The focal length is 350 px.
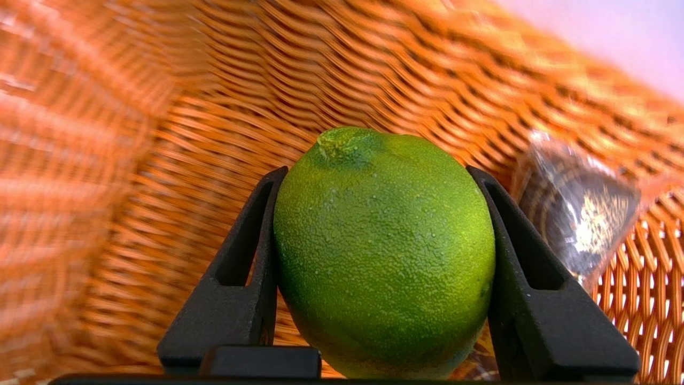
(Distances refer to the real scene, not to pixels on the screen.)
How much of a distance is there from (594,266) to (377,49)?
105 mm

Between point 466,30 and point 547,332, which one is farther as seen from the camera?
point 466,30

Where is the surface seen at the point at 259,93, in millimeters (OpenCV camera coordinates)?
(-37, -44, 151)

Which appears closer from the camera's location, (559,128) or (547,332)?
(547,332)

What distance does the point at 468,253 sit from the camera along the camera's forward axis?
0.085 meters

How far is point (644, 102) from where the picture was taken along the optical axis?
10.6 cm

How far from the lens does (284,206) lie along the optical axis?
0.097 m

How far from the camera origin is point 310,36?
0.119 meters

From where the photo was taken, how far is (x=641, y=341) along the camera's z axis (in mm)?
155

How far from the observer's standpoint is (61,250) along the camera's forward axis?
0.415ft

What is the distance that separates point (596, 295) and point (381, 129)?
0.446ft

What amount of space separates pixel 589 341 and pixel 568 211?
60 millimetres

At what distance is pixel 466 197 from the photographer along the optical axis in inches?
3.59

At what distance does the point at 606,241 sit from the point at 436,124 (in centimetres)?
7.2

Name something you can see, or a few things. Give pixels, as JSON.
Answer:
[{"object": "clear chocolate pack", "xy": [580, 214]}]

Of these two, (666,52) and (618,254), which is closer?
(618,254)

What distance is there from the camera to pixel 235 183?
0.156 m

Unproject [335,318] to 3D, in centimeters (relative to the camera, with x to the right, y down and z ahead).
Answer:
(-0.2, 3.1, 8.6)
